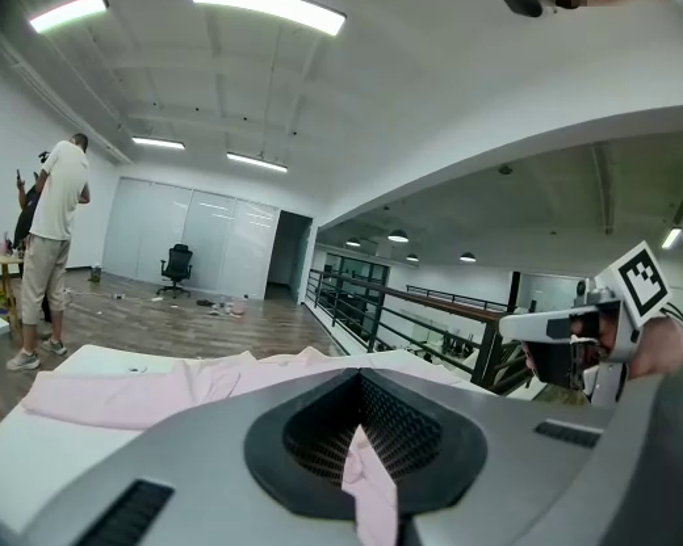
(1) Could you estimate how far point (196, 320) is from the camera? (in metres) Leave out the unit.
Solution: 2.40
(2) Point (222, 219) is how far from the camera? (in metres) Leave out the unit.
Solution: 4.42
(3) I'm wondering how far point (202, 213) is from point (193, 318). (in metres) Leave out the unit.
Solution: 2.99
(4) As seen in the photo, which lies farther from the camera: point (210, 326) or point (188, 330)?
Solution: point (210, 326)
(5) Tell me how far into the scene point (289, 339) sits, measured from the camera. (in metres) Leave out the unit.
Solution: 2.84
